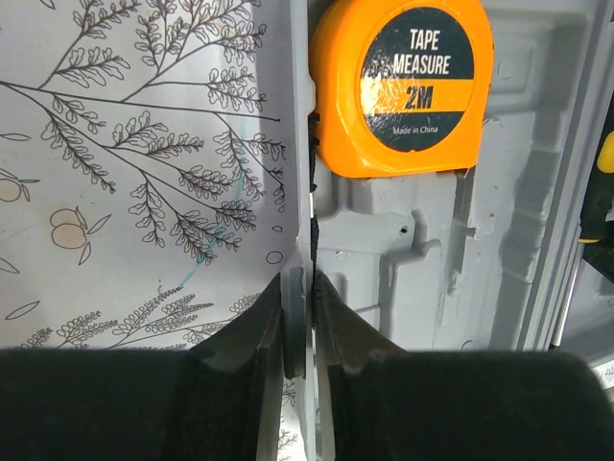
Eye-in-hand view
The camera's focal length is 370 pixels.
The 3D distance between the spot at <577, 399> and the spot at <517, 17> comes to 6 inches.
Straight-line distance, the spot at <384, 126> to the spot at <134, 154>: 3 inches.
The camera's distance to the spot at <517, 17> comes out to 5 inches.
The spot at <245, 106> lies at roughly 5 inches from the camera.
The depth of the spot at <134, 154> is 5 inches.
The spot at <383, 102> lies at roughly 4 inches from the camera.
